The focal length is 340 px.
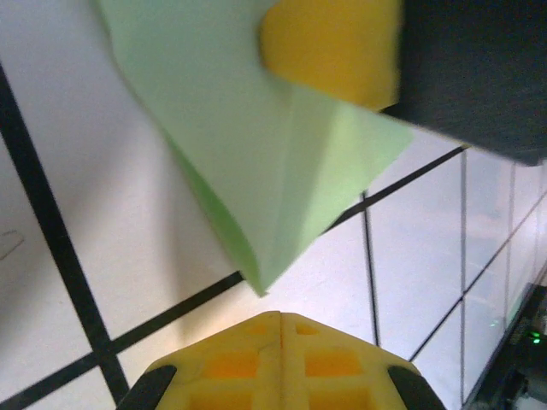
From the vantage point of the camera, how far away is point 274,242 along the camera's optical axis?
104 millimetres

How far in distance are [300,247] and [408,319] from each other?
9.8 centimetres

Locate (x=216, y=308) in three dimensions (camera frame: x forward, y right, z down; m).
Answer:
(0.093, -0.015, 0.028)

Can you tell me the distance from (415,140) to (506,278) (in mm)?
218

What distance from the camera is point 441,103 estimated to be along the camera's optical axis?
68 millimetres

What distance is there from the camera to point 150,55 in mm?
72

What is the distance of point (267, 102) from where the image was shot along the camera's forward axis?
0.095 m

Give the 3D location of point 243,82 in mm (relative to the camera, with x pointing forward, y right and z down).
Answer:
(89, -8, -33)

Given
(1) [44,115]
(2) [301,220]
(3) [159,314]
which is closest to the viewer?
(1) [44,115]

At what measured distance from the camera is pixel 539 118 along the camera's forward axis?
0.216ft

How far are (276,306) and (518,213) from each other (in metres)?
0.285

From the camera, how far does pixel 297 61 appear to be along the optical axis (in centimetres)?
8.1

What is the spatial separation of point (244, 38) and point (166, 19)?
0.84 inches

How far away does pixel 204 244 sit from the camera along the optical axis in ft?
0.287

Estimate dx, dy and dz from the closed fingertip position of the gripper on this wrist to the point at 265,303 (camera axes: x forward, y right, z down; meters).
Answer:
(0.011, -0.003, -0.004)

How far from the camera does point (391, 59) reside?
0.219ft

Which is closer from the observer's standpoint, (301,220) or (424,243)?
(301,220)

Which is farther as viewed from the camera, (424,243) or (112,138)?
(424,243)

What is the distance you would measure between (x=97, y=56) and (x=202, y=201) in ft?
0.125

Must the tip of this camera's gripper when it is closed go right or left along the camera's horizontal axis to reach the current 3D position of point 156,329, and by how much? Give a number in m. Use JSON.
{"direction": "left", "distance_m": 0.029}

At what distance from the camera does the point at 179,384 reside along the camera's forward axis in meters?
0.059

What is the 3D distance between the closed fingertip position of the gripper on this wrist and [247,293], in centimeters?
1.4

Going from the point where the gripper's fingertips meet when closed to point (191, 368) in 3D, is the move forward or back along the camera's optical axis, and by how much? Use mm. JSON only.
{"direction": "back", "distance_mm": 30}

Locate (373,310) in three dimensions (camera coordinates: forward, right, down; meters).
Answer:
(0.149, 0.045, 0.046)

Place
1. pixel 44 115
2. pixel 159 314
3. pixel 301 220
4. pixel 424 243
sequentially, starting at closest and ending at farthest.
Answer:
pixel 44 115
pixel 159 314
pixel 301 220
pixel 424 243

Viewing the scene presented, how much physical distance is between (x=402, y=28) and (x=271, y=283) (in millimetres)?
75

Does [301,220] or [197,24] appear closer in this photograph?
[197,24]
